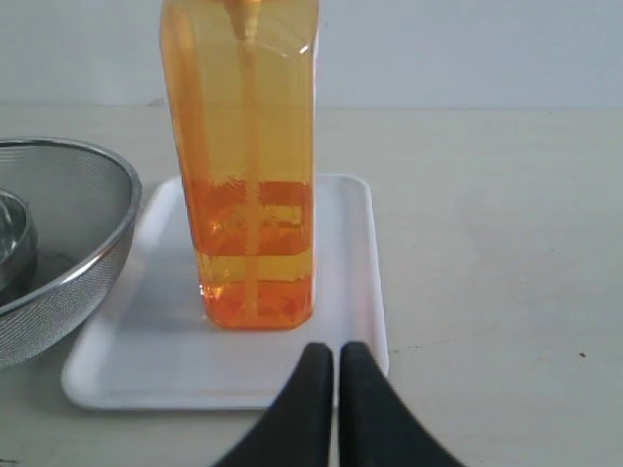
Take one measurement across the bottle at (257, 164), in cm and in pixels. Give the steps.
True size ≈ 7.2 cm
Edges: (180, 164), (313, 164)
Size in the image = 313 - 180 = 133 px
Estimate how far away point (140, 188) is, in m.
0.361
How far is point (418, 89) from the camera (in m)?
0.655
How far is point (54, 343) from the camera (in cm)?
33.2
